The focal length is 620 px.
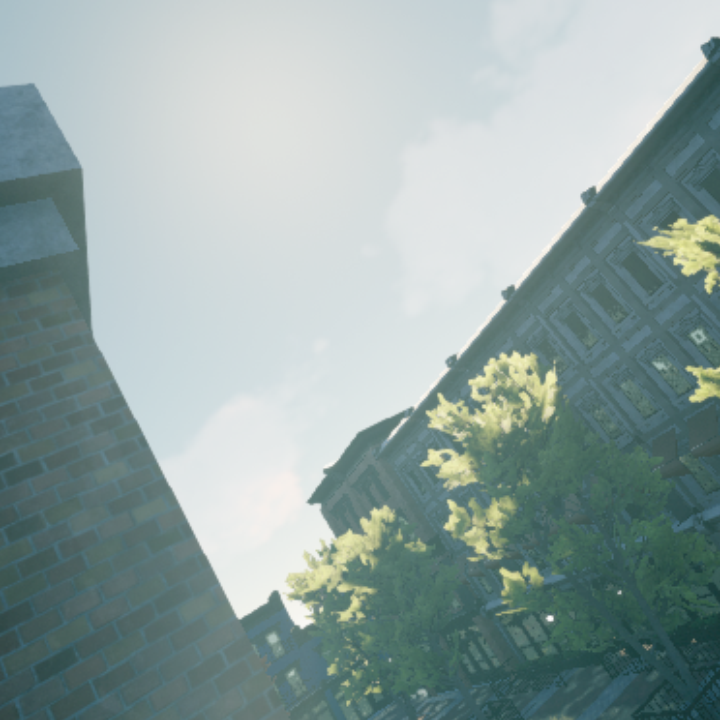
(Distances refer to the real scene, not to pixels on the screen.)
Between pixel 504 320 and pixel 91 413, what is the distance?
22822 millimetres

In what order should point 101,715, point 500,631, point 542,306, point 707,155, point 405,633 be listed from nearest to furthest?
1. point 101,715
2. point 707,155
3. point 542,306
4. point 405,633
5. point 500,631

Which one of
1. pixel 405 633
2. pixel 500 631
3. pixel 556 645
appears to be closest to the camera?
pixel 405 633

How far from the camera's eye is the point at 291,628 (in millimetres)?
46908

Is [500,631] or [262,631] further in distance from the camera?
[262,631]

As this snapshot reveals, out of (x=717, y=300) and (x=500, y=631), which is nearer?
(x=717, y=300)

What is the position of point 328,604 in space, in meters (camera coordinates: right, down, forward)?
(-1.75, 13.50, 34.14)

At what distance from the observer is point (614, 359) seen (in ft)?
69.9

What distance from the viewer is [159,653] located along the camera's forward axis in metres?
2.27

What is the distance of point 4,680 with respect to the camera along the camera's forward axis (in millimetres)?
2087

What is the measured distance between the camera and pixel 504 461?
56.7ft

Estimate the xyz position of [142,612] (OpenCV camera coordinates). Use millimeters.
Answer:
(-820, 952, 2324)

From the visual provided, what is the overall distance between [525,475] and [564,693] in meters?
12.2

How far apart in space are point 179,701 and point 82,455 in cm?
103

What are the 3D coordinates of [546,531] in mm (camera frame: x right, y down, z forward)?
(5598, 5130, 18616)

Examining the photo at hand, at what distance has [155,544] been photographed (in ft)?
8.09

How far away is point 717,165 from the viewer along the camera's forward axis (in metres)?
16.8

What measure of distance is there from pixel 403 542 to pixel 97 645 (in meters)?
25.6

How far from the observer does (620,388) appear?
21.7m

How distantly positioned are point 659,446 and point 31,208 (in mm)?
21421

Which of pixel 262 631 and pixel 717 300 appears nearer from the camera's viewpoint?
pixel 717 300

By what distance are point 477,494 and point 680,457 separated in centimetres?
1096

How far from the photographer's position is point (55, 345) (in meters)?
2.77
